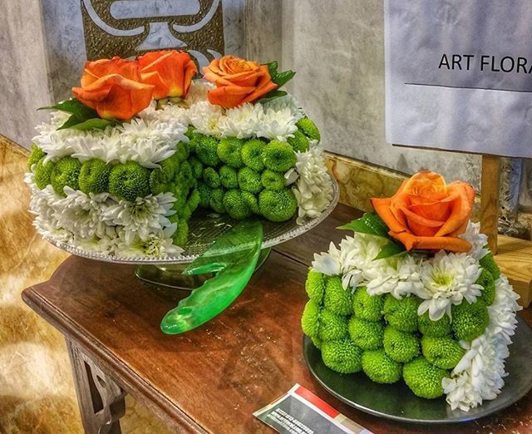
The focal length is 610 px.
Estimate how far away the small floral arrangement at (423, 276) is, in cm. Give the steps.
Edge pixels: (421, 170), (421, 398)
True size ≈ 20.2 cm
Apparent size = 398 − 170 = 228 px
Depth = focal length × true size / apparent size = 610 × 20.2 / 228 = 54.0 cm
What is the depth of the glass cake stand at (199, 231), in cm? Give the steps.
Edge pixels: (51, 244), (336, 181)
True size ≈ 38.0 cm
Apparent size = √((336 − 51)² + (244 − 181)²) = 292 px
Depth = focal length × true size / apparent size = 610 × 38.0 / 292 = 79.4 cm
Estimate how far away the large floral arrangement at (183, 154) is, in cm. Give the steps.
Edge pixels: (26, 181), (333, 181)
True size ≈ 38.2 cm
Apparent size = 333 − 26 = 307 px
Depth = focal length × true size / apparent size = 610 × 38.2 / 307 = 75.9 cm
